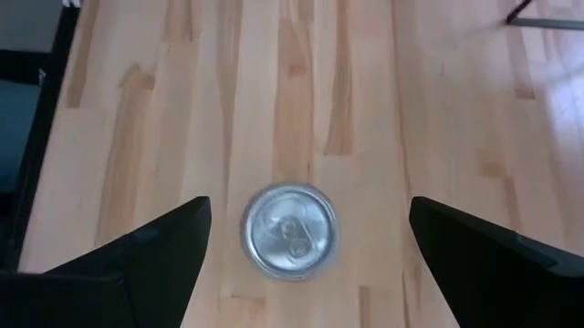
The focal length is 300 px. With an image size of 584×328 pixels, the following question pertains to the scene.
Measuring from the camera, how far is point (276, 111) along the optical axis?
0.32m

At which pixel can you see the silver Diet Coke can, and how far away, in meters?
(291, 230), 0.174 meters

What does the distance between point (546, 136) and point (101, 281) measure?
17.00 inches

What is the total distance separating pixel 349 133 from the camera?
32.1cm

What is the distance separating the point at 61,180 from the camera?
0.29 metres

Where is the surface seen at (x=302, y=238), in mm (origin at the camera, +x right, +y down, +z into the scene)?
(7, 46, 174)

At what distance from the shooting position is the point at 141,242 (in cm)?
6.8

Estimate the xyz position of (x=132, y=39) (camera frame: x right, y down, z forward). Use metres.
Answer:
(-0.180, -0.138, 0.336)

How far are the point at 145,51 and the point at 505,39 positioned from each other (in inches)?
17.03

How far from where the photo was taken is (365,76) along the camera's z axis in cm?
34.0

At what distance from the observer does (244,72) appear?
1.093 ft

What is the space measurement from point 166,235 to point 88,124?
301 millimetres

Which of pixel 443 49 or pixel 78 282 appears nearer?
pixel 78 282

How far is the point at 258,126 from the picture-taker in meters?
0.32

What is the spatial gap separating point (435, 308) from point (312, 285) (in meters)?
0.12

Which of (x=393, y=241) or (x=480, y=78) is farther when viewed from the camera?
(x=480, y=78)

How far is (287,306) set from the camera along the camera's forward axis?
274 mm
